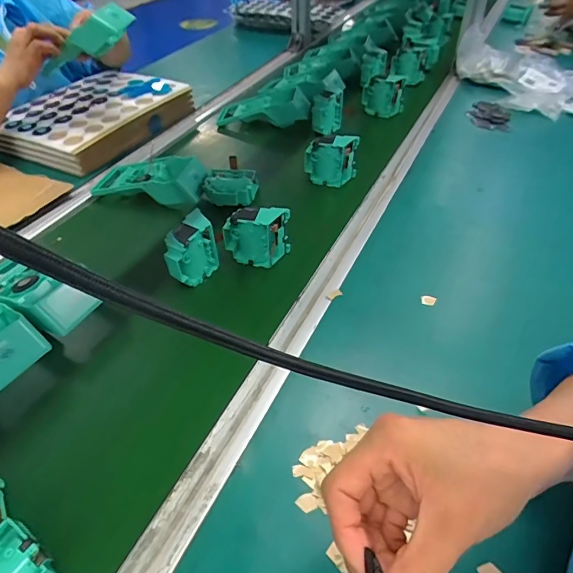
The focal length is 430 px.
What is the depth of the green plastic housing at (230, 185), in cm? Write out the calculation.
Opposite edges: (202, 187), (259, 187)
Physical span ≈ 9.0 cm
Span in pixels = 259 − 202 = 57 px
Distance = focal length × physical span ÷ span in pixels = 430 × 9.0 ÷ 57 = 67.9 cm
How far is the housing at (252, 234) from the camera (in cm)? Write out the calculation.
Opposite edges: (222, 236), (288, 236)
Physical span ≈ 8.6 cm
Span in pixels = 288 − 222 = 66 px
Distance = focal length × physical span ÷ span in pixels = 430 × 8.6 ÷ 66 = 56.0 cm
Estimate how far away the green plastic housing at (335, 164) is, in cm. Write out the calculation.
Opposite edges: (304, 161), (355, 161)
Physical span ≈ 8.3 cm
Span in pixels = 355 − 304 = 51 px
Distance = focal length × physical span ÷ span in pixels = 430 × 8.3 ÷ 51 = 70.0 cm
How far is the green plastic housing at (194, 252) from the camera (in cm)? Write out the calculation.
Opposite edges: (195, 208), (195, 287)
Physical span ≈ 10.1 cm
Span in pixels = 287 − 208 = 79 px
Distance = focal length × physical span ÷ span in pixels = 430 × 10.1 ÷ 79 = 55.0 cm
